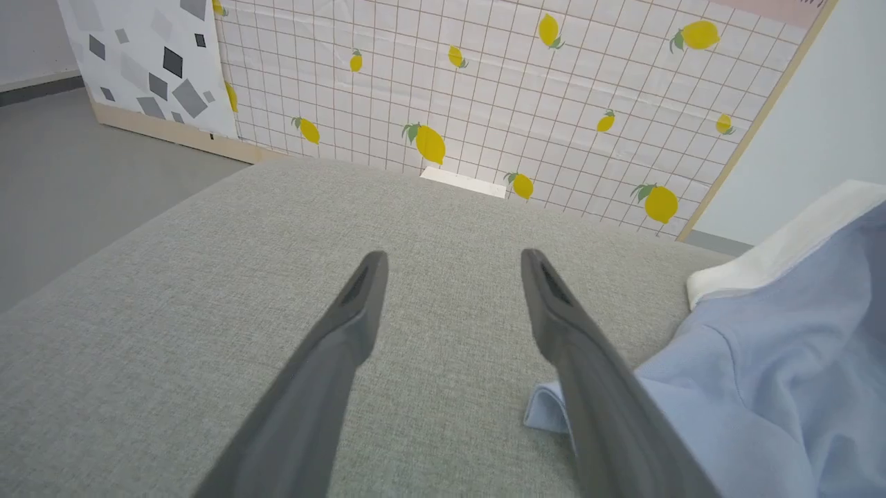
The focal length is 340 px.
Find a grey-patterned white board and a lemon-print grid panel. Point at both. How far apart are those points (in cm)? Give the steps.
Grey-patterned white board: pixel (138, 62), depth ≈ 91.6 cm
Lemon-print grid panel: pixel (519, 90), depth ≈ 75.1 cm
Difference in the image plane ≈ 105.3 cm
Depth difference = 91.6 − 75.1 = 16.5 cm
Straight-line distance = √(difference in the image plane² + depth difference²) = √(105.3² + 16.5²) = 106.6 cm
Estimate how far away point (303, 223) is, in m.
0.278
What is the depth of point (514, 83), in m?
0.745
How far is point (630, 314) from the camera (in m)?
0.242
